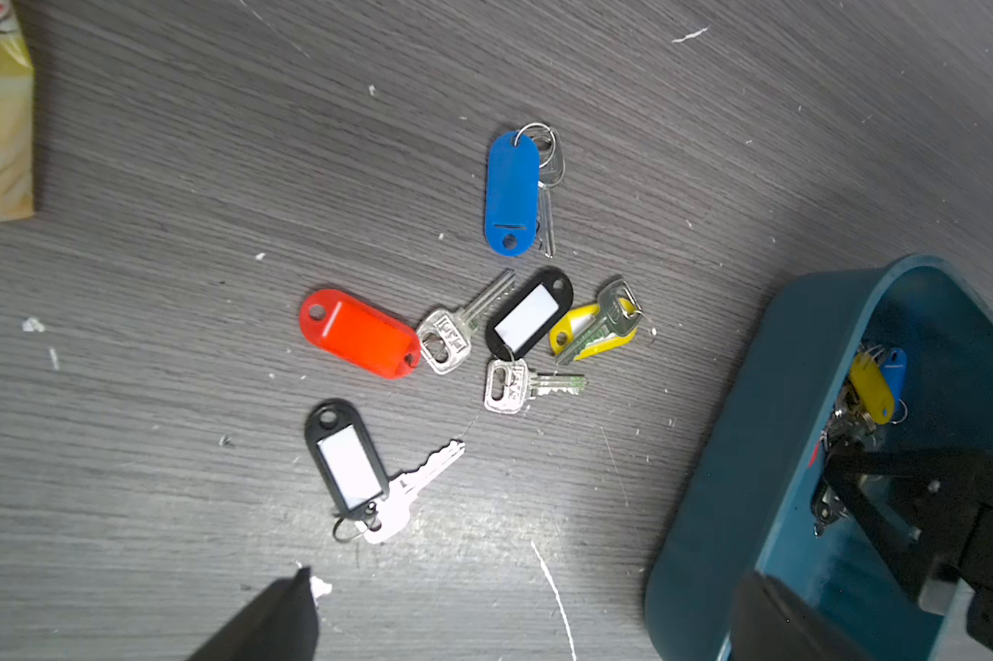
<question>Sorting by position in the frame with the highest in the image listed first, which of the blue tag at (514, 164) or the red tag at (367, 338) comes first?</question>
<answer>The blue tag</answer>
<question>Would a rightward sideways sweep of the gripper, in the camera's view, be the direction that could clip the red tag at (367, 338)?</question>
<answer>No</answer>
